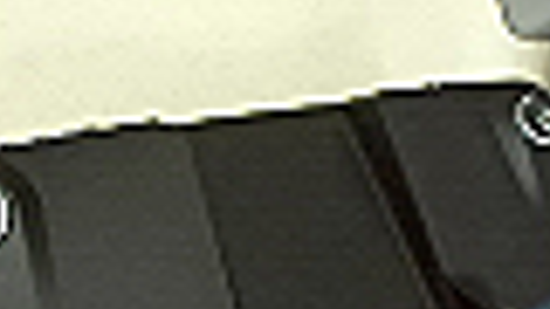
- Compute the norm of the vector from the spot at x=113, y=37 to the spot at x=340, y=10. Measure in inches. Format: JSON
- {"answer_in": 13.8}
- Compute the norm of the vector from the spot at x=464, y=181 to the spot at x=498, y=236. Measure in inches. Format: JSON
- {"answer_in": 2.3}
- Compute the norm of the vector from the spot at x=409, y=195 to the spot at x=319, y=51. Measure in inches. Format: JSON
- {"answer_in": 16.4}
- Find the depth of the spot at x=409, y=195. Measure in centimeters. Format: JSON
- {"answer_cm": 56.8}
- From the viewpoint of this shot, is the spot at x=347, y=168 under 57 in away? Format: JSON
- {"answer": true}
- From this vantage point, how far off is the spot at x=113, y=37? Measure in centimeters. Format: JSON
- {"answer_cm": 82.1}
